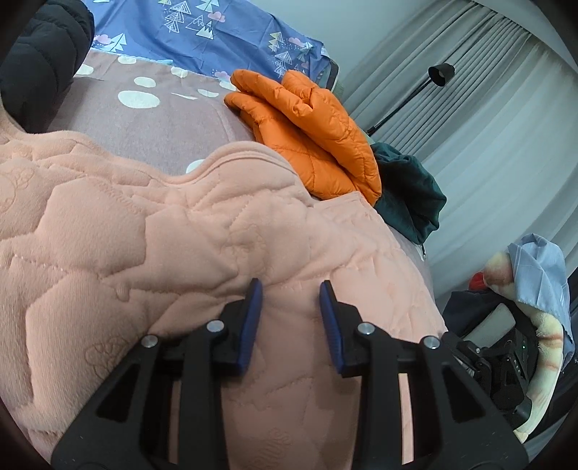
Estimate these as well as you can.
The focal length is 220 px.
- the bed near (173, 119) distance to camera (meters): 0.231
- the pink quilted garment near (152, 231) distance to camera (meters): 0.087
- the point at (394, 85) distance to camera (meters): 1.064
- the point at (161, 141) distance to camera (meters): 0.194
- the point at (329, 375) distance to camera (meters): 0.101
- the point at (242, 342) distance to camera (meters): 0.074
